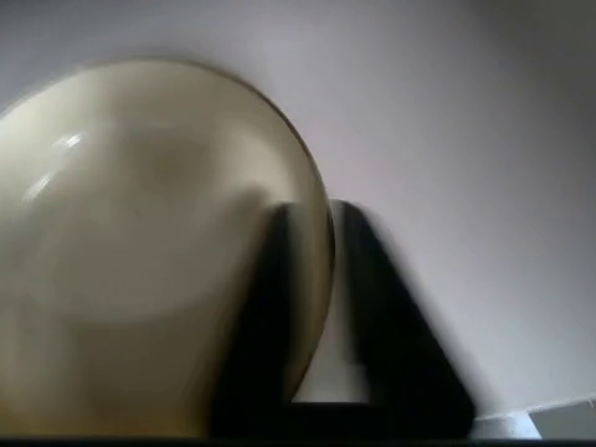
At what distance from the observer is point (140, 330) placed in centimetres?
15.0

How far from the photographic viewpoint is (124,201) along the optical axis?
0.16 metres

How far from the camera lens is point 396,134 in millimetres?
169

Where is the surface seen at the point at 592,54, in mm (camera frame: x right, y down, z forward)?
(116, -67, 161)

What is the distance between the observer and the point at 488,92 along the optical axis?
16.6 cm

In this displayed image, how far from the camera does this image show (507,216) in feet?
0.50

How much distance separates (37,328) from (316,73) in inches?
6.13

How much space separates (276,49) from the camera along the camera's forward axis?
0.19 m

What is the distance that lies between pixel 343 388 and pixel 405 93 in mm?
121

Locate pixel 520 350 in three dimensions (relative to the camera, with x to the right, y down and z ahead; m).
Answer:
(0.076, 0.043, 0.139)

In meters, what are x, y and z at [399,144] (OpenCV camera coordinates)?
(0.041, -0.032, 0.167)

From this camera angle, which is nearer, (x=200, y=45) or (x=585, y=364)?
(x=585, y=364)

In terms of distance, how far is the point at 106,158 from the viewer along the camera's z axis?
0.16 metres

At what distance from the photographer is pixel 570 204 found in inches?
5.85

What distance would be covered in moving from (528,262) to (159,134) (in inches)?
5.70

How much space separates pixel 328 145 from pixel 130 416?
12.9 centimetres

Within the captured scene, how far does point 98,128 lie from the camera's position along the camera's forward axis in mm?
159

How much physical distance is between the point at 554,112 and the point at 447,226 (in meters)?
0.06

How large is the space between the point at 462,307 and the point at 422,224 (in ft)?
0.11

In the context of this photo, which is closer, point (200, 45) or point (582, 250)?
point (582, 250)
